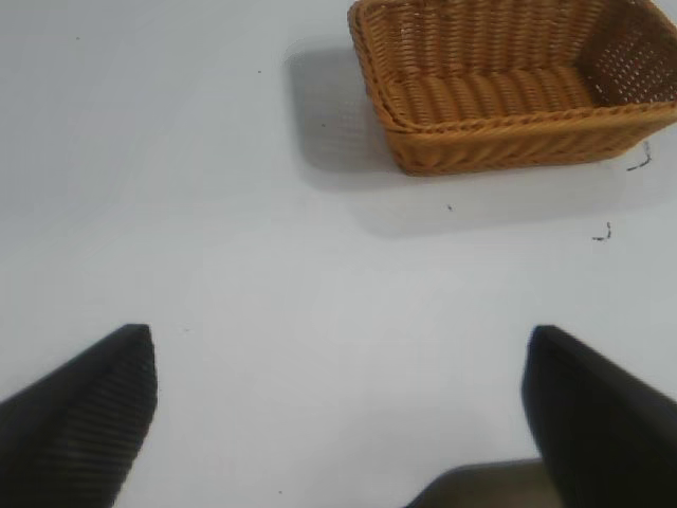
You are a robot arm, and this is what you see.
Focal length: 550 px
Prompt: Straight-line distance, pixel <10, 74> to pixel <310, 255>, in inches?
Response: That's roughly 13.3 inches.

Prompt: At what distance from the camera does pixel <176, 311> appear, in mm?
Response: The depth is 368 millimeters.

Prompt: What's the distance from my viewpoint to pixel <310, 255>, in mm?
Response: Depth: 395 millimeters.

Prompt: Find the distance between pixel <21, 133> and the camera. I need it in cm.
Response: 46.0 centimeters, roughly.

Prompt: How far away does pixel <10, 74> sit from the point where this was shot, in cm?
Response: Around 50.0 centimeters.

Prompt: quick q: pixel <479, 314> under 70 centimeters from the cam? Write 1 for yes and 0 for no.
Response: 1

